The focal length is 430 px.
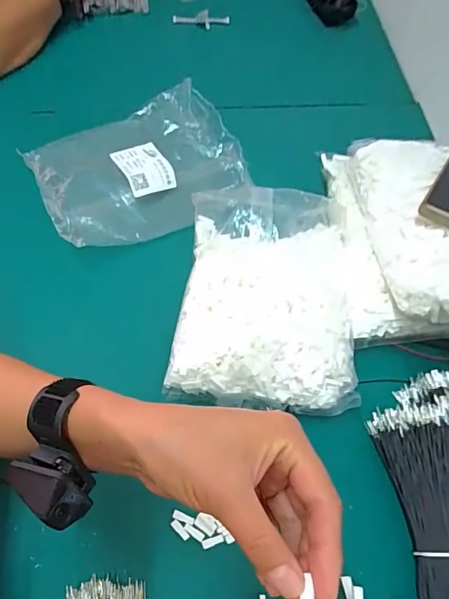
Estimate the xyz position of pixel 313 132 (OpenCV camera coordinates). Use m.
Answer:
(0.117, -0.236, 0.782)

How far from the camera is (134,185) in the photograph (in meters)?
0.545

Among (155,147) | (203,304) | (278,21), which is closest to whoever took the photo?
(203,304)

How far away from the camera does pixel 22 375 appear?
0.293 m

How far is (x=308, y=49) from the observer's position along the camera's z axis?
905 millimetres

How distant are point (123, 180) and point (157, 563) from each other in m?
0.439

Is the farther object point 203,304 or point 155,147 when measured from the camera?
point 155,147

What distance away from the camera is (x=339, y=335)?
0.441 m

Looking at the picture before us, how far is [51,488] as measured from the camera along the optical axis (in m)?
0.223

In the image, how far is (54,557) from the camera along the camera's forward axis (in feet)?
1.024

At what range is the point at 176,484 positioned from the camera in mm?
200

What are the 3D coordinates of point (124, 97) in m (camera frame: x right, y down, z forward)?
(-0.202, -0.350, 0.868)

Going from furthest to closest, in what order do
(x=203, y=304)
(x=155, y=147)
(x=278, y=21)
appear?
(x=278, y=21) > (x=155, y=147) > (x=203, y=304)

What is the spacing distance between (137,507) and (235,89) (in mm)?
780

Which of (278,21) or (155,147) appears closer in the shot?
(155,147)

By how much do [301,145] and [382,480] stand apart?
21.87 inches

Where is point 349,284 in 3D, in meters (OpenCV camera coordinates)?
(0.116, -0.003, 0.482)

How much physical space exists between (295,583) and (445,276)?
330mm

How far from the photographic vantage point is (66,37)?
2.588ft

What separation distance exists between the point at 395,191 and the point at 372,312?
0.120m

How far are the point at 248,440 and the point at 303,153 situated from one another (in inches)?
26.08

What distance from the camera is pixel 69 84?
825 mm
